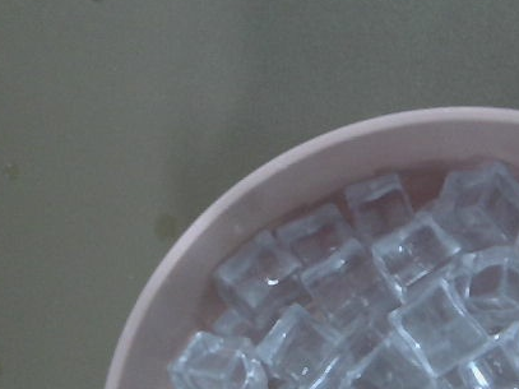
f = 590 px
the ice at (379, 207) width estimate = 2 cm
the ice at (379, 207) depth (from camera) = 20 cm
